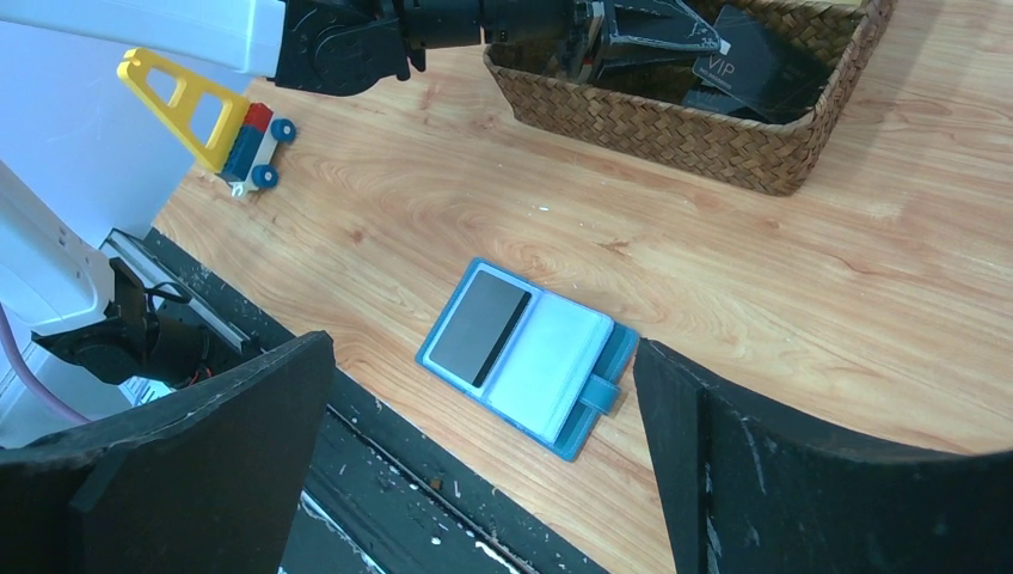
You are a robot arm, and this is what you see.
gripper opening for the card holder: 10 cm
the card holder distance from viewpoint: 37 cm
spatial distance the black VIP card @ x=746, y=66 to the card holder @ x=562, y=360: 25 cm
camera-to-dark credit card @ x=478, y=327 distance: 41 cm
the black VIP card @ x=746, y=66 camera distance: 36 cm
